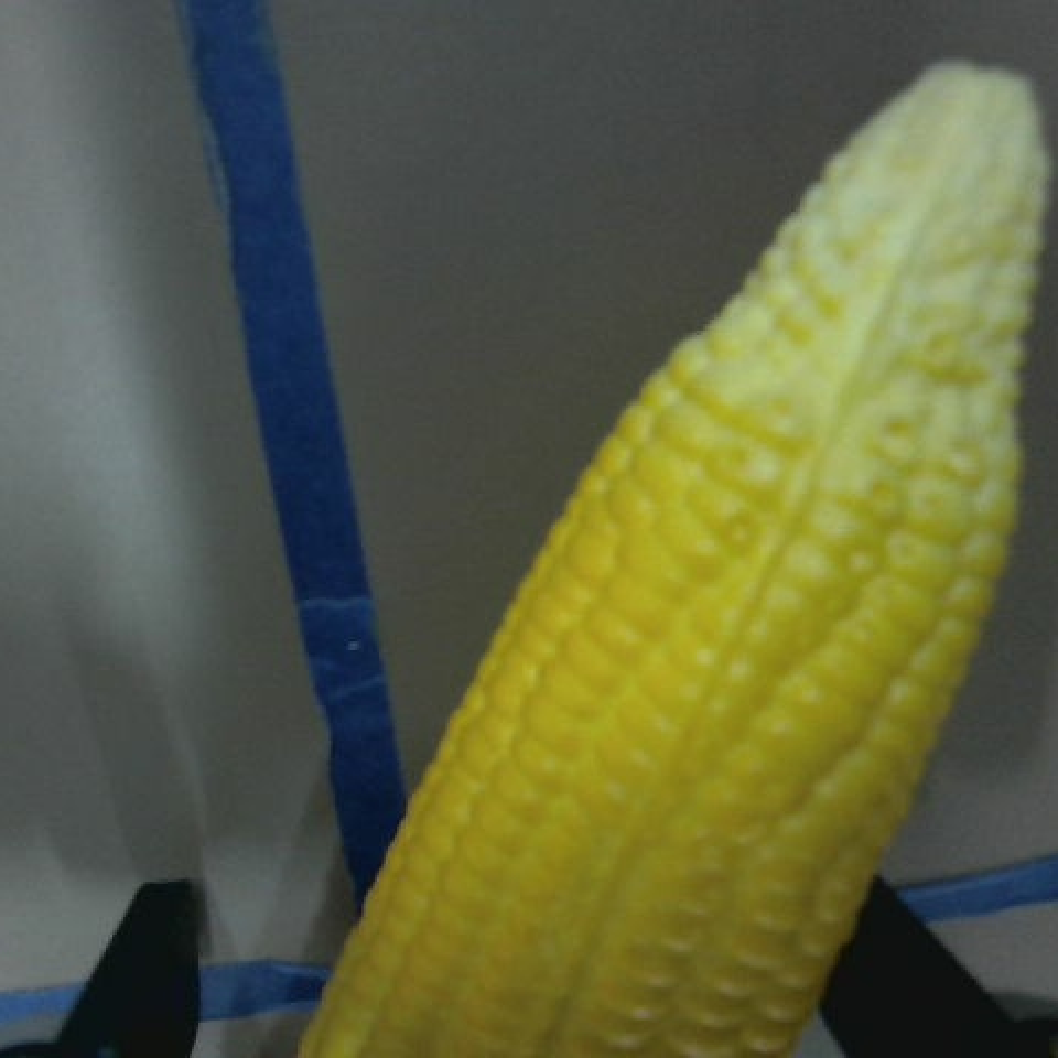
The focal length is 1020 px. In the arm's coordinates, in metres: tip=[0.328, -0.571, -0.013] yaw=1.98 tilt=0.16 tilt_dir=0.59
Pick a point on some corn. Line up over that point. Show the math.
Corn: pixel (666, 792)
Spot straight below the gripper: (499, 899)
Gap right in the picture ≈ 0.011 m
Gap up in the picture ≈ 0.046 m
Picture right, in the arm's axes = (cos(yaw), sin(yaw)) = (cos(1.98), sin(1.98)) = (-0.398, 0.917)
Picture up, in the arm's axes = (-sin(yaw), cos(yaw)) = (-0.917, -0.398)
Move = gap right × picture right + gap up × picture up = 0.011 × (-0.398, 0.917) + 0.046 × (-0.917, -0.398) = (-0.047, -0.008) m
Target = tip + move = (0.328, -0.571) + (-0.047, -0.008) = (0.281, -0.579) m
Length of the move = √((-0.047)² + (-0.008)²) = 0.048 m
Lined up already (within 0.02 m)? 0.048 ≥ 0.02, so no
